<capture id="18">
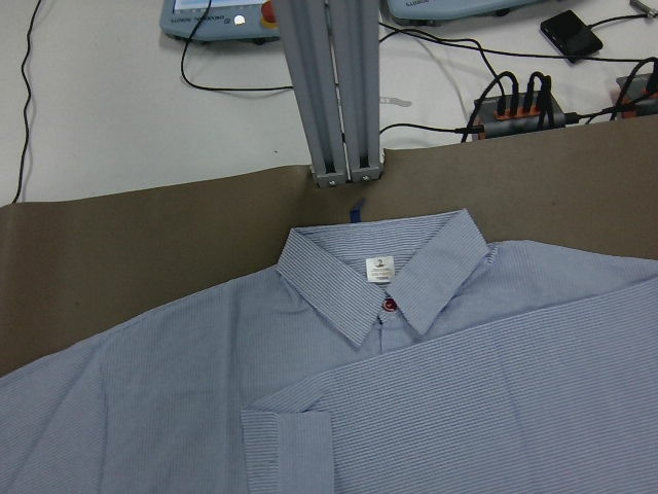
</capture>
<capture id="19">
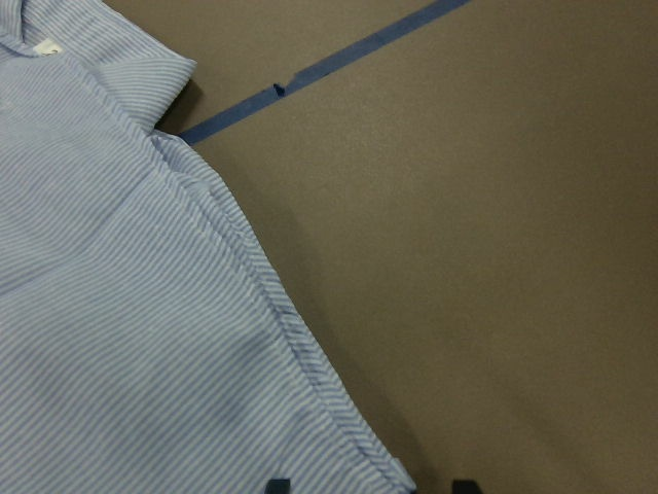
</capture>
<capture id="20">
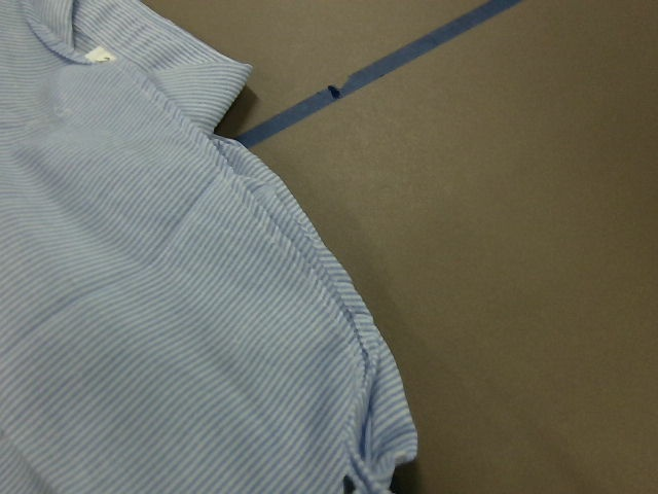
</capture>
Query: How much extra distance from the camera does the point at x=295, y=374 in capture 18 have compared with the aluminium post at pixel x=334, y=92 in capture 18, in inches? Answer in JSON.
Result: {"answer_in": 2.6}
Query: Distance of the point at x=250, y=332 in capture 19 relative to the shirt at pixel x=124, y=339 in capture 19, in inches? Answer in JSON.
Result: {"answer_in": 1.8}
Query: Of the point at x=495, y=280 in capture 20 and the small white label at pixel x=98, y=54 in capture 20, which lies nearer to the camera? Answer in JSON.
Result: {"answer": "point at x=495, y=280 in capture 20"}
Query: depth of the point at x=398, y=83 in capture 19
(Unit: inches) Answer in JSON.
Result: {"answer_in": 8.9}
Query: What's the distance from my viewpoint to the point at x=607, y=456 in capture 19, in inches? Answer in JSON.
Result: {"answer_in": 6.2}
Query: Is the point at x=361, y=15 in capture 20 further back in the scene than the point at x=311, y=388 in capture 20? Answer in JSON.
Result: {"answer": true}
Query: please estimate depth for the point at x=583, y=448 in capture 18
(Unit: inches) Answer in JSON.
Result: {"answer_in": 14.4}
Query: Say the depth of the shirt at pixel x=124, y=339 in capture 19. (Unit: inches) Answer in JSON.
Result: {"answer_in": 6.8}
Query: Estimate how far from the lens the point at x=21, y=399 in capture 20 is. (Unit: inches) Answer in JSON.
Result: {"answer_in": 6.3}
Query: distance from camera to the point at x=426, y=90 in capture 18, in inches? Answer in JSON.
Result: {"answer_in": 24.7}
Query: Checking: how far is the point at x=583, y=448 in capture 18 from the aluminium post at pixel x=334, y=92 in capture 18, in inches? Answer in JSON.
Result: {"answer_in": 13.0}
